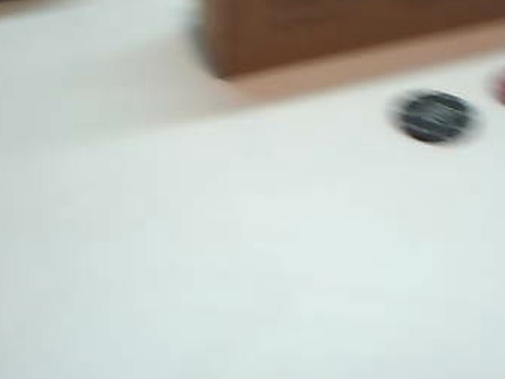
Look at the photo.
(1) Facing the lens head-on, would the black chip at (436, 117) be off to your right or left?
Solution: left
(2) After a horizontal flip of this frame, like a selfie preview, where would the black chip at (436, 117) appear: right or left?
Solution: left
